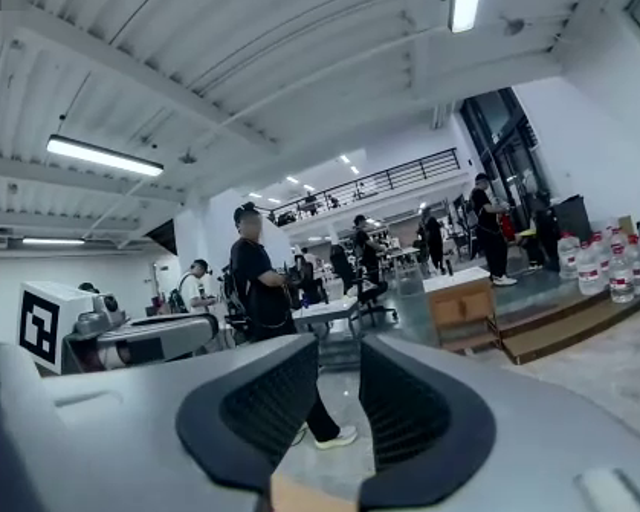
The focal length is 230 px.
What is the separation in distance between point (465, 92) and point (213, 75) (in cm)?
262.3

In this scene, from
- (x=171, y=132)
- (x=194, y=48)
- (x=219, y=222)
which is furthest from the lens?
(x=219, y=222)

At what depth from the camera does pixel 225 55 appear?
1343mm

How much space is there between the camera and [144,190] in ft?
9.871

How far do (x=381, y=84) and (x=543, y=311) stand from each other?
291.8 cm

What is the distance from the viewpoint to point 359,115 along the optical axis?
238.8cm

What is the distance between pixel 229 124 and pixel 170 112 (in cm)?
60.6

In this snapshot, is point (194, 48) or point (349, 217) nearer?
point (194, 48)

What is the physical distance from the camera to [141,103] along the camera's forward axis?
4.996ft

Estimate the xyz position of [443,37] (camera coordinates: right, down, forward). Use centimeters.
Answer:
(111.2, -199.4, 139.0)

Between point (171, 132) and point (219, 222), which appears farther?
point (219, 222)

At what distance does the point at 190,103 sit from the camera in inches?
63.31

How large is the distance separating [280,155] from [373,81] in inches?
58.43

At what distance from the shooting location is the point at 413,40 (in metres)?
1.344

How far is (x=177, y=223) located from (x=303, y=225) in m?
2.496

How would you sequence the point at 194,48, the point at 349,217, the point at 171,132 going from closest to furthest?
the point at 194,48, the point at 171,132, the point at 349,217

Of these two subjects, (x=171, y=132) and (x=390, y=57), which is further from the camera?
(x=171, y=132)

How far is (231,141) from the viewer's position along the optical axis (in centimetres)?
254.9

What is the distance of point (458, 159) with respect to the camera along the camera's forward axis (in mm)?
4363

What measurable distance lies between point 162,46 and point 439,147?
17.167 ft

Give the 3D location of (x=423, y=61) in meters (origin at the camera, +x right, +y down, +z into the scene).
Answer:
(0.935, -1.775, 1.559)

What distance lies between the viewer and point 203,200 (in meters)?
3.511

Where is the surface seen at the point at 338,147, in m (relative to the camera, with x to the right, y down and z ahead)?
(0.320, -2.002, 3.962)
